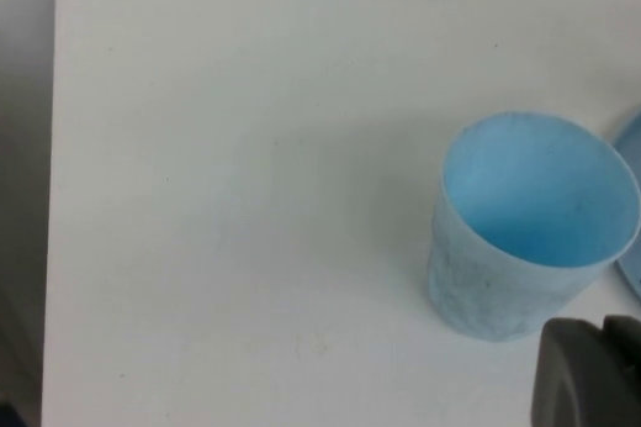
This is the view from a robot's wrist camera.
**how long is the light blue cup at (530, 223)
I need it in millimetres. Leave out the unit.**
109

**Give me the depth of the light blue cup at (530, 223). I need it in millimetres. Leave out the unit.**
356

